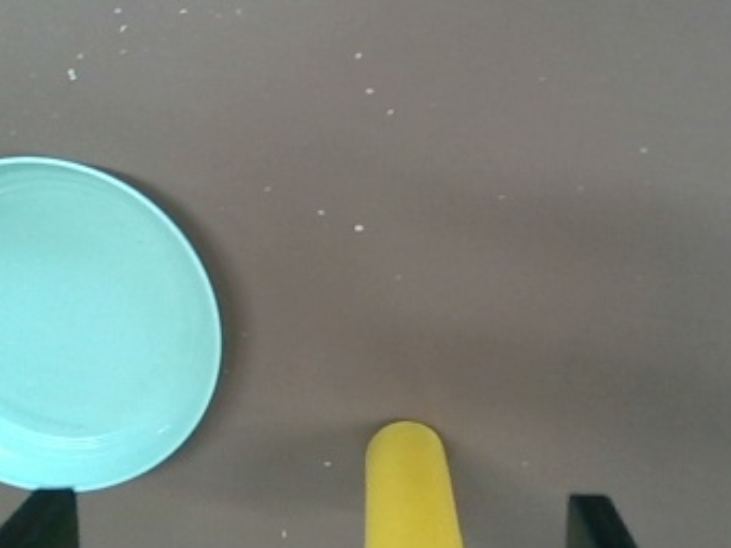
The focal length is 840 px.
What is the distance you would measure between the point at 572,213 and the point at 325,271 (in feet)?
0.472

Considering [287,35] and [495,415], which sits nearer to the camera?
[287,35]

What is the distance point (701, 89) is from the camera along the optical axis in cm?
44.0

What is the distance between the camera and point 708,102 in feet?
1.449

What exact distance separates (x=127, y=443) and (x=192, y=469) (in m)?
0.043

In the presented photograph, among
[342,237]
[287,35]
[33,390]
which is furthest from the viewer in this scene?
[33,390]

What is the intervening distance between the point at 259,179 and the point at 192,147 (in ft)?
0.134

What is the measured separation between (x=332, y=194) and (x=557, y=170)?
0.126 m

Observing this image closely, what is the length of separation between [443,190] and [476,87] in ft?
0.196

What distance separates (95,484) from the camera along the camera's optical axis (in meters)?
0.498

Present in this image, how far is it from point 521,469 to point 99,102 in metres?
0.327

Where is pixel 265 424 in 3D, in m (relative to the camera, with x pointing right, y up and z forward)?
(-0.060, -0.090, 0.511)

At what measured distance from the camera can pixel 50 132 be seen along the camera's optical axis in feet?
1.520

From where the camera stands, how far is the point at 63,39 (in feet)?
1.470

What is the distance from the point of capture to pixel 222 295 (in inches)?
19.21

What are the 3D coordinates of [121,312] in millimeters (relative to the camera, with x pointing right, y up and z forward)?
(-141, -22, 489)

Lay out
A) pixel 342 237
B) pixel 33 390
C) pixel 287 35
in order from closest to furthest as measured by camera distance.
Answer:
pixel 287 35, pixel 342 237, pixel 33 390

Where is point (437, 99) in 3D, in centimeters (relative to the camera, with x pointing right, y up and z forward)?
(3.9, 9.5, 44.8)

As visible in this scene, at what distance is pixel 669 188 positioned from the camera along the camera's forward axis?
45.6 centimetres

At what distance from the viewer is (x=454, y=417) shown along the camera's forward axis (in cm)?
50.4

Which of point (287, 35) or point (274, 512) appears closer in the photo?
point (287, 35)

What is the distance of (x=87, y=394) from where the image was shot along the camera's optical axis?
1.658ft
